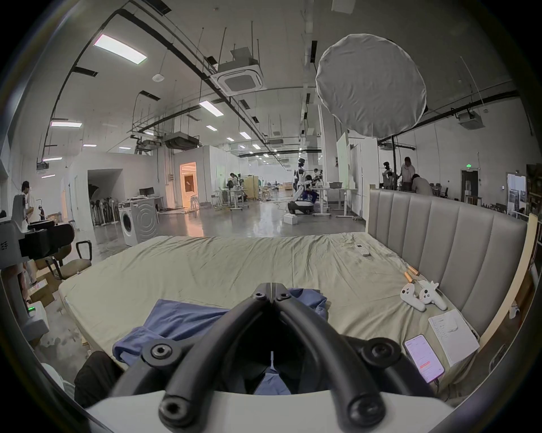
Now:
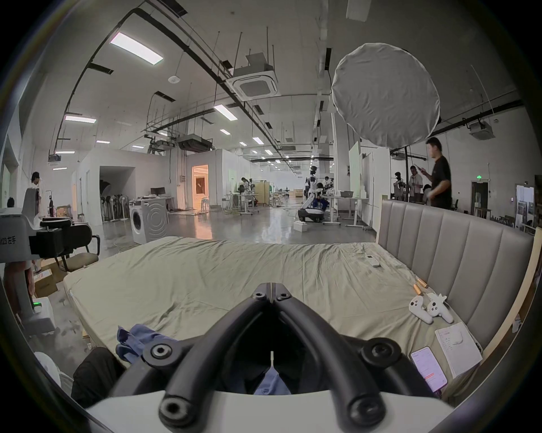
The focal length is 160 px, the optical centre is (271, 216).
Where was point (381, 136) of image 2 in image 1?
[367, 126]
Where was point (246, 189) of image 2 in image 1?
[234, 184]
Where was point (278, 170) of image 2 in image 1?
[266, 164]
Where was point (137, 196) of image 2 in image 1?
[126, 198]
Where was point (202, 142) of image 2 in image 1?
[189, 140]
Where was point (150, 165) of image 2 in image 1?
[137, 166]
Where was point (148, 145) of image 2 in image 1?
[135, 146]
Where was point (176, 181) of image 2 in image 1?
[164, 180]
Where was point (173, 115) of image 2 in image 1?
[159, 114]
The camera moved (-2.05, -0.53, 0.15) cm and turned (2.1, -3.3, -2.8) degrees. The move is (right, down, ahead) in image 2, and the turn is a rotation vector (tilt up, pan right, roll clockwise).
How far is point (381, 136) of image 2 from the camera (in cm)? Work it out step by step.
Match in image 1: (367, 126)
Lens distortion: too large to triangulate
Depth ≈ 97.1 cm
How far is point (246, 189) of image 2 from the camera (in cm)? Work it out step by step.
Match in image 1: (234, 184)
Lens distortion: small
Without the rotation = (234, 184) rotated by (-2.1, 3.3, 2.8) degrees = (245, 189)
Disparity in x = 245 - 246 = -1 px, too small to triangulate
Depth ≈ 687.1 cm
